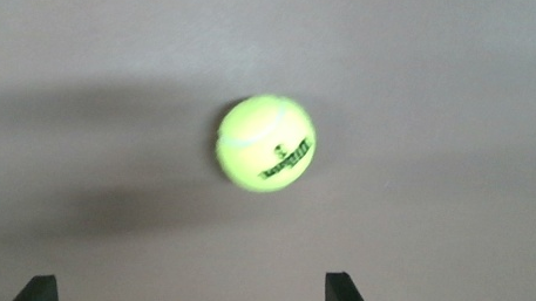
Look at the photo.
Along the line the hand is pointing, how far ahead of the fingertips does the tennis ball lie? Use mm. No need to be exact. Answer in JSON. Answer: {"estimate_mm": 146}
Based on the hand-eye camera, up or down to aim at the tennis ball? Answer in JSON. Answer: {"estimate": "up"}
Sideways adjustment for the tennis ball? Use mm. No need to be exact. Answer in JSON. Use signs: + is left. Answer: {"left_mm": -43}
